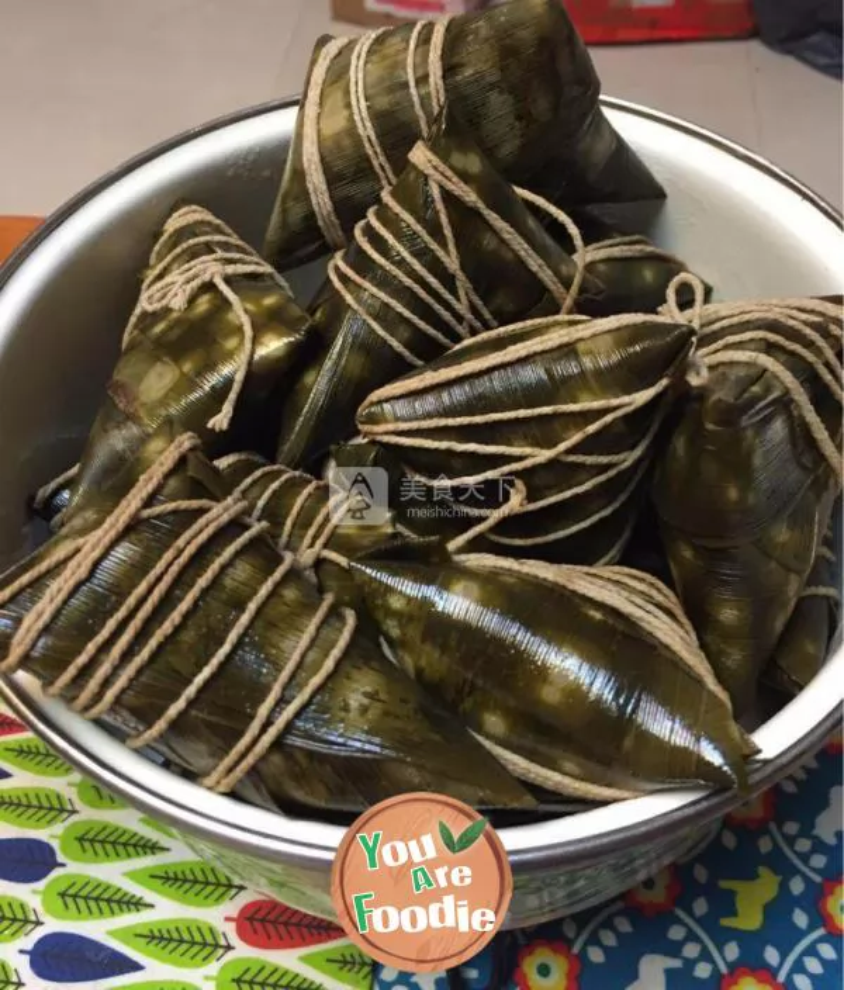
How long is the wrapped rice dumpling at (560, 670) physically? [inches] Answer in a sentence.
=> The estimated length of the wrapped rice dumpling at (560, 670) is 4.3 inches.
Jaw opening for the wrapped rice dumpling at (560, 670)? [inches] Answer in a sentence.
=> The span of the wrapped rice dumpling at (560, 670) from edge to edge is 2.2 inches.
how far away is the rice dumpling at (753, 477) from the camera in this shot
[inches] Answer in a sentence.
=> The range from the camera to the rice dumpling at (753, 477) is 15.3 inches.
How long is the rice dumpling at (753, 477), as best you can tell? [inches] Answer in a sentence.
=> Taking its longest dimension, the rice dumpling at (753, 477) measures about 4.3 inches.
